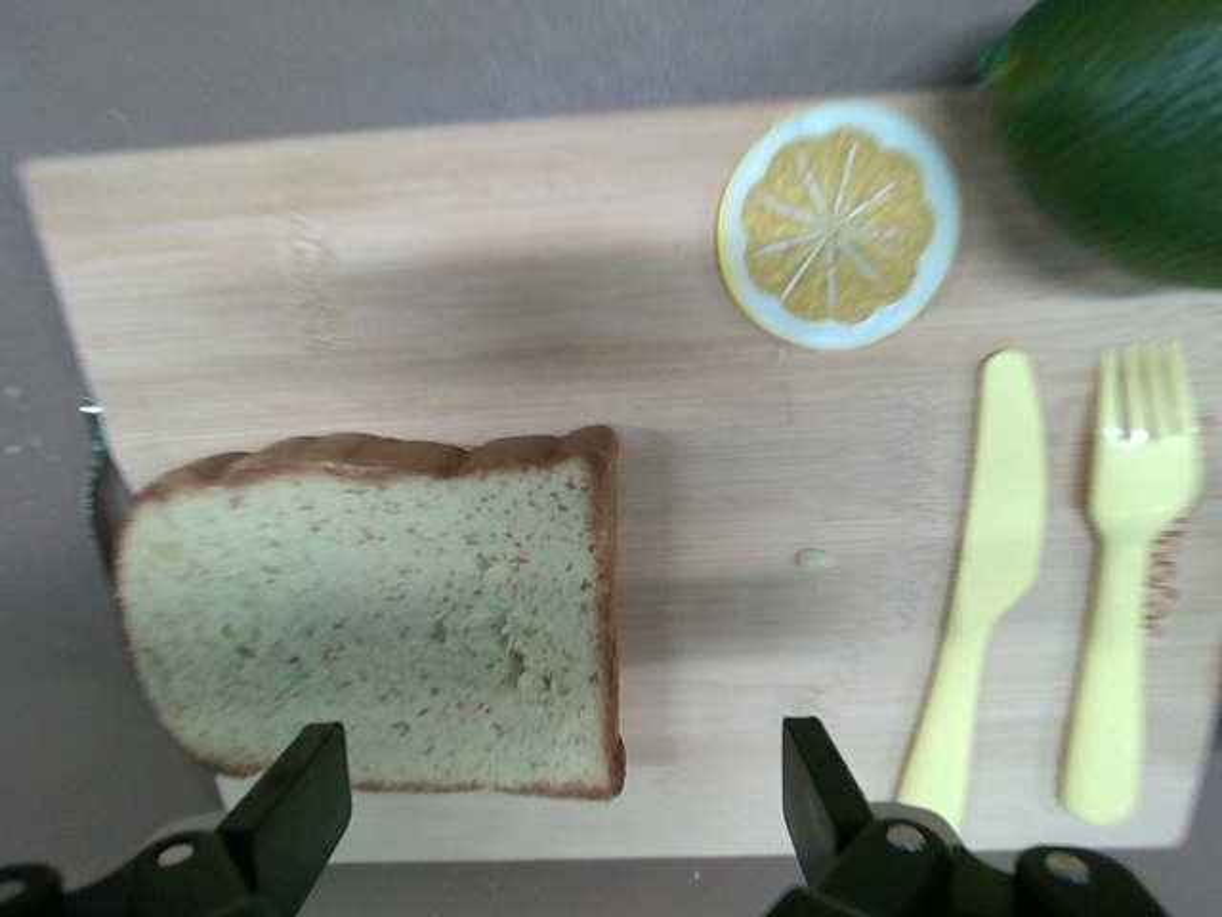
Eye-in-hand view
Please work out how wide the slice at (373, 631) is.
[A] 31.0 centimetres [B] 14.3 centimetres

B

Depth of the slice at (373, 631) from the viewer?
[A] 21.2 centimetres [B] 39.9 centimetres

A

